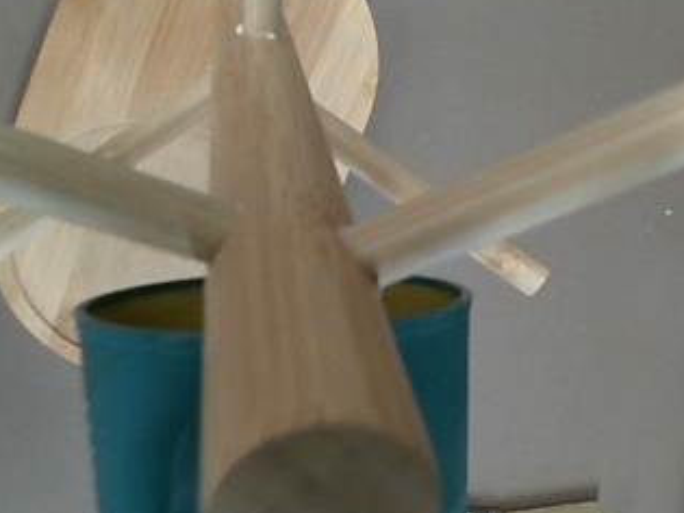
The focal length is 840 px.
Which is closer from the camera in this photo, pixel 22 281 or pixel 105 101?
pixel 105 101

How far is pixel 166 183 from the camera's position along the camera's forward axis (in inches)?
4.63

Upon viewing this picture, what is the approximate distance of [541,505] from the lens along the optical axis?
0.492 m

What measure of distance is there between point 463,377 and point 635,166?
4.3cm

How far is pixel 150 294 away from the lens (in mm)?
146

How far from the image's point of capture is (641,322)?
0.442 meters

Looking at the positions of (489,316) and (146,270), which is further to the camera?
(489,316)

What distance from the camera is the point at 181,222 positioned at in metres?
0.116

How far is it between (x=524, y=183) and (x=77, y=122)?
27.6cm

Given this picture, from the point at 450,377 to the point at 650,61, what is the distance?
29.9cm

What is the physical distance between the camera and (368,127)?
0.372 m

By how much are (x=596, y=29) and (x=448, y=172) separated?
88 mm

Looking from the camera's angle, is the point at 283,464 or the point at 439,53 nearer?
the point at 283,464

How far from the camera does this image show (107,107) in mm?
343

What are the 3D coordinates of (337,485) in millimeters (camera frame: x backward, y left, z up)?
(-81, 0, -22)

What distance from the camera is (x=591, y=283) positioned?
426 mm

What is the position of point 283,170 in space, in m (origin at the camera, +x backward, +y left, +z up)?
(-0.135, 0.009, 0.013)
